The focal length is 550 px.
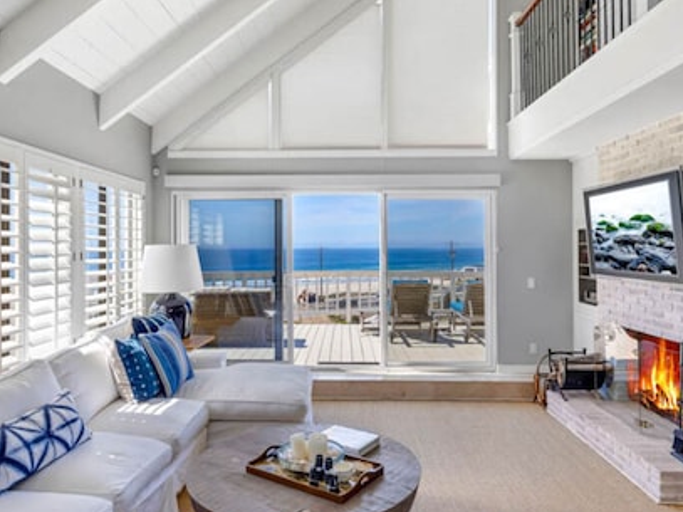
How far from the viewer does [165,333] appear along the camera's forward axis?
3.85 meters

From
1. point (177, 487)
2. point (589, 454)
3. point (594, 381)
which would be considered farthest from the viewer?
point (594, 381)

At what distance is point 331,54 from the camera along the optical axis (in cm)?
545

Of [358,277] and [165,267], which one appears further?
[358,277]

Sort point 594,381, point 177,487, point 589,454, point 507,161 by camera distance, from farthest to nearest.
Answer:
point 507,161 → point 594,381 → point 589,454 → point 177,487

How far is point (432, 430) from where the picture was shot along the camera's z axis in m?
4.24

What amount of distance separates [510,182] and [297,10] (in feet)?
8.58

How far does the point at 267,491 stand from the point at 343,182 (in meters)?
3.63

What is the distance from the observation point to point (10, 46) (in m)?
2.88

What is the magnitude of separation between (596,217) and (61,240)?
381 cm

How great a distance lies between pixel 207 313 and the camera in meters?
5.62

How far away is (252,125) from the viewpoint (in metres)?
5.50

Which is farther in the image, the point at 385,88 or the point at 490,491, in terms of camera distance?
the point at 385,88

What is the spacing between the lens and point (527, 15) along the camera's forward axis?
478 cm

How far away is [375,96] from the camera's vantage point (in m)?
5.47

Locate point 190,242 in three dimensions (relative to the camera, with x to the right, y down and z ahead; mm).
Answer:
(-1545, -140, 5625)

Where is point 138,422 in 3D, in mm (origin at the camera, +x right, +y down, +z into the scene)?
(-1112, 909, 3026)

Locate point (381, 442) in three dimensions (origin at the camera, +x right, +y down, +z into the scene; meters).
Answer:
(0.20, 0.92, 2.71)

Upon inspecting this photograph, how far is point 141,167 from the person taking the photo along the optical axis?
5151 mm

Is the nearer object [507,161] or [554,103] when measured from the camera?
[554,103]

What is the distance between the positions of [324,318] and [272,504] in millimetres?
4011

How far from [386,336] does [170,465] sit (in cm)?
299

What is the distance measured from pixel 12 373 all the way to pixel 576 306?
4678 mm
